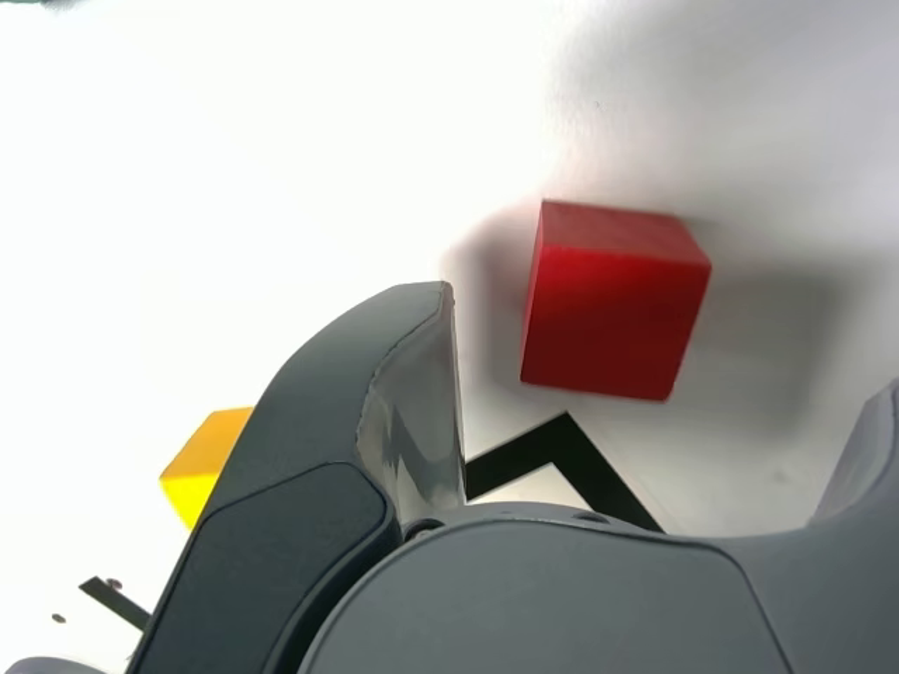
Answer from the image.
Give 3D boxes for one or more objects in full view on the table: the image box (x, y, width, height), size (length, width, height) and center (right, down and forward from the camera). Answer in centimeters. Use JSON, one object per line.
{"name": "red cube", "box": [521, 201, 190, 199], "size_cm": [4.0, 4.0, 4.0], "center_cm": [4.2, -1.3, 15.3]}

